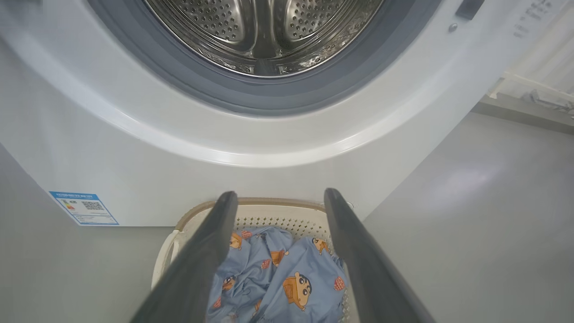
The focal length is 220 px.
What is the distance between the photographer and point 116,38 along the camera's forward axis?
0.587 feet

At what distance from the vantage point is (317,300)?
316 mm

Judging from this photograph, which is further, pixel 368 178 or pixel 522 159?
pixel 522 159

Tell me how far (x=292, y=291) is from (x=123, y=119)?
31.7 cm

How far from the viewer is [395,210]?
1.971 ft

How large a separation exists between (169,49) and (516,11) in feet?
1.08

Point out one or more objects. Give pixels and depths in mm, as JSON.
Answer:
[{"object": "blue label", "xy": [84, 208], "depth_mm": 343}, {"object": "clothes", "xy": [278, 269], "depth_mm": 350}]

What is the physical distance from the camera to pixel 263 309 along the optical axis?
325 millimetres

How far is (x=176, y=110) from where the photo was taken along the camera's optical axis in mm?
244

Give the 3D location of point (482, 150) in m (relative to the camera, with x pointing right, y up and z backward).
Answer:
(0.836, 0.023, -0.916)

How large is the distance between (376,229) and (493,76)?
40.8cm

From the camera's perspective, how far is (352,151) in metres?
0.32

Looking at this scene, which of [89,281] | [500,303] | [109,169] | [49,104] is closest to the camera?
[49,104]

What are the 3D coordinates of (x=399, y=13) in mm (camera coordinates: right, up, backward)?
(111, 140, -212)

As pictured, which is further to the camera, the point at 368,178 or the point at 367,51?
the point at 368,178

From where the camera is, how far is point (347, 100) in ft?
0.89

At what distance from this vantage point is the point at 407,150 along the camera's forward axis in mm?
334

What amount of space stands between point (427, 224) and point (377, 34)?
559mm
